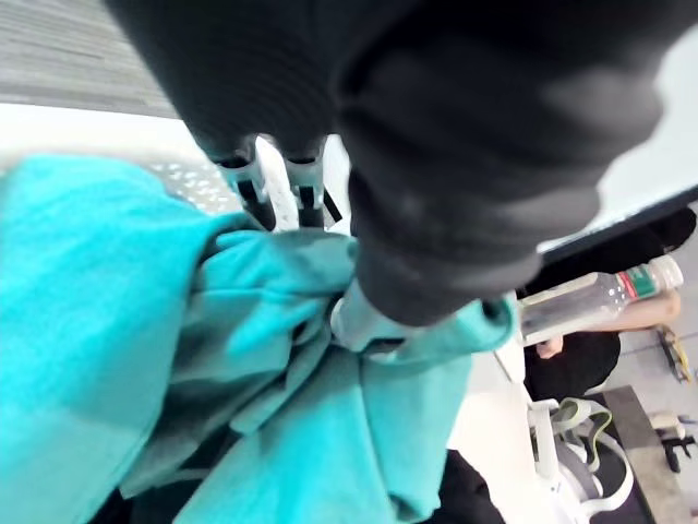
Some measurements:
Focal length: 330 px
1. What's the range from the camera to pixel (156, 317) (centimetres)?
Estimated at 9.1 cm.
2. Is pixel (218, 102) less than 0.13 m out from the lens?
Yes.
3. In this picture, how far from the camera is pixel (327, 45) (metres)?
That's 0.049 m.
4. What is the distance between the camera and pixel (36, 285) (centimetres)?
About 8.9 cm.
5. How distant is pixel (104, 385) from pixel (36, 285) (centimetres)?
About 3.9 cm.
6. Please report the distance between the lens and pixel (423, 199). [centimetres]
Roughly 6.3 cm.
